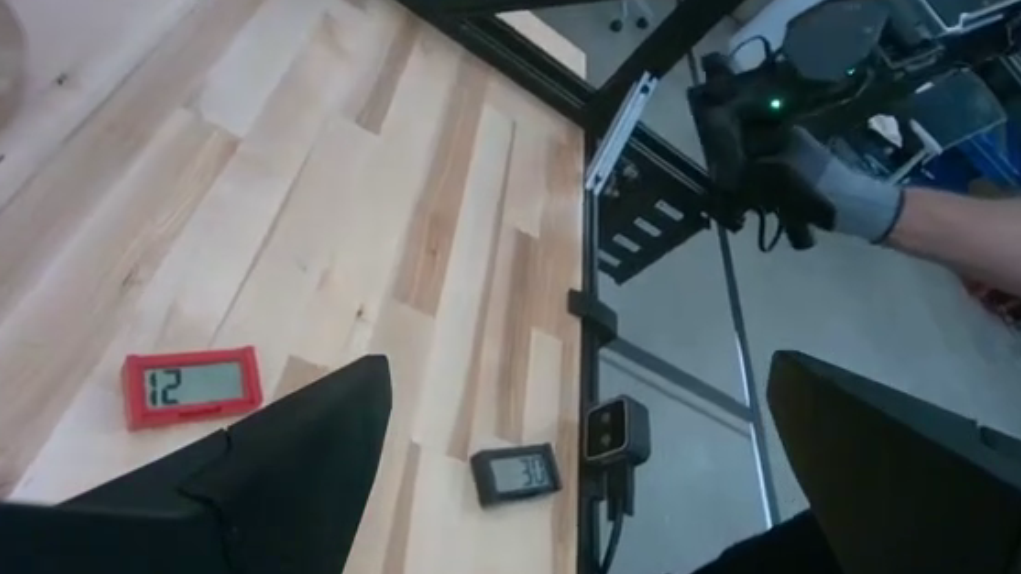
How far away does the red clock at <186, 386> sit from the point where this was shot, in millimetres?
roughly 315 mm
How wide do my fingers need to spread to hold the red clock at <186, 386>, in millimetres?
roughly 37 mm
